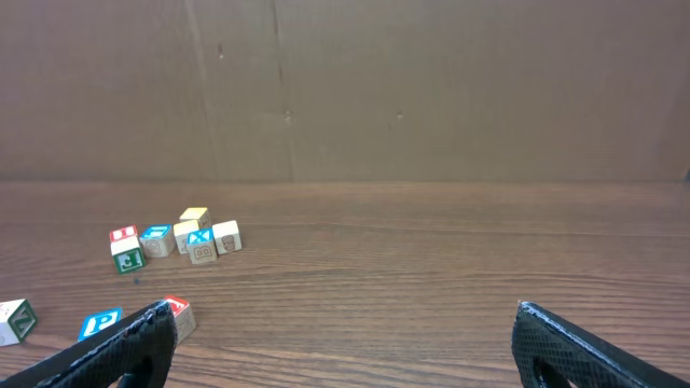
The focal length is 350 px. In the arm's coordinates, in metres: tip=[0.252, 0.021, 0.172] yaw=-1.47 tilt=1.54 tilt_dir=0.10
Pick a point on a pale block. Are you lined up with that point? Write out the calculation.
Pale block: pixel (199, 240)
Where the gripper would land if lowered vertically: below the image
Gap right in the image ≈ -0.182 m
Gap up in the image ≈ 0.285 m
Image right, in the arm's axes = (cos(yaw), sin(yaw)) = (cos(-1.47), sin(-1.47)) = (0.101, -0.995)
Image up, in the arm's axes = (-sin(yaw), cos(yaw)) = (0.995, 0.101)
Move = gap right × image right + gap up × image up = -0.182 × (0.101, -0.995) + 0.285 × (0.995, 0.101) = (0.265, 0.210) m
Target = tip + move = (0.252, 0.021) + (0.265, 0.210) = (0.517, 0.231) m
Distance to move = √(0.265² + 0.210²) = 0.338 m
Lined up (within 0.02 m)? 0.338 ≥ 0.02, so no
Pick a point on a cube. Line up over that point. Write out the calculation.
Cube: pixel (156, 238)
Where the gripper would land if lowered vertically: below the image
Gap right in the image ≈ -0.243 m
Gap up in the image ≈ 0.295 m
Image right, in the arm's axes = (cos(yaw), sin(yaw)) = (cos(-1.47), sin(-1.47)) = (0.101, -0.995)
Image up, in the arm's axes = (-sin(yaw), cos(yaw)) = (0.995, 0.101)
Move = gap right × image right + gap up × image up = -0.243 × (0.101, -0.995) + 0.295 × (0.995, 0.101) = (0.269, 0.272) m
Target = tip + move = (0.252, 0.021) + (0.269, 0.272) = (0.521, 0.293) m
Distance to move = √(0.269² + 0.272²) = 0.383 m
Already lined up (within 0.02 m)? 0.383 ≥ 0.02, so no
